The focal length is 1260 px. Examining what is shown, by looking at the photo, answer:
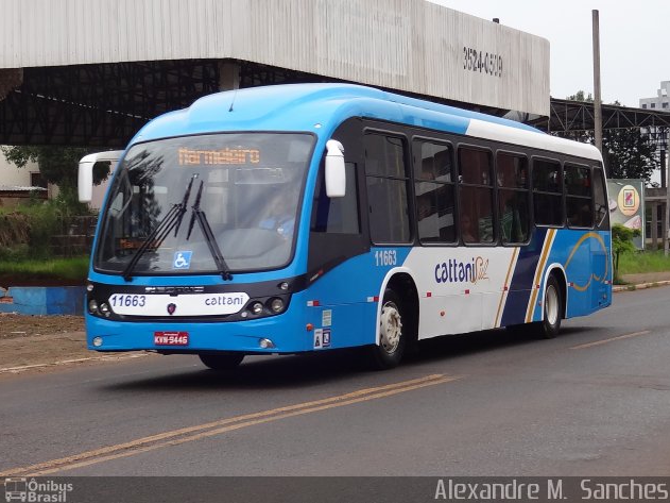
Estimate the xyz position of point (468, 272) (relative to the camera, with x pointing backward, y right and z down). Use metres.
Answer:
(-15.98, 1.69, 0.27)

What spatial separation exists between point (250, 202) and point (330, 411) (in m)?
2.66

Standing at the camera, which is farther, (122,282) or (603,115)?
(603,115)

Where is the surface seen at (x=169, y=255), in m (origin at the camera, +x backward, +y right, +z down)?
(-12.51, -1.64, 0.04)

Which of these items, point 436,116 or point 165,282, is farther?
point 436,116

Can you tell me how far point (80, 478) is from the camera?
759cm

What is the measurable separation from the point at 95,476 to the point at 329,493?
1492 mm

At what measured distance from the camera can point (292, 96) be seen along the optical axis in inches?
523

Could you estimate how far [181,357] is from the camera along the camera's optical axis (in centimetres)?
1730

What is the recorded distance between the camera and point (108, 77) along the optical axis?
35.7 m

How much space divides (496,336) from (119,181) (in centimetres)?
817

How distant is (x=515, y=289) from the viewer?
17.5m

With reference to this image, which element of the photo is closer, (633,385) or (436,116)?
(633,385)

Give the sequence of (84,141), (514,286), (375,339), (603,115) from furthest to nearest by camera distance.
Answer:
(603,115) > (84,141) > (514,286) > (375,339)

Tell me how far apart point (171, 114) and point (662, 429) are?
21.9ft

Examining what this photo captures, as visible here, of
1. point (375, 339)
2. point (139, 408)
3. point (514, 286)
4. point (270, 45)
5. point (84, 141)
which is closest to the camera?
point (139, 408)

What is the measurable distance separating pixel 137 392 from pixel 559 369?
4.70 m

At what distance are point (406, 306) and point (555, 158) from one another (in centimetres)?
573

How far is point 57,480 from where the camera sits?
24.6 ft

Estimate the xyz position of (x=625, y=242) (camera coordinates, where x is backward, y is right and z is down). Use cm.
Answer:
(-3772, 868, -25)

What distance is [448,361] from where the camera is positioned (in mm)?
15382

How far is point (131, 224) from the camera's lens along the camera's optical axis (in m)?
12.9

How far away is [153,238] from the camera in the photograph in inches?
498
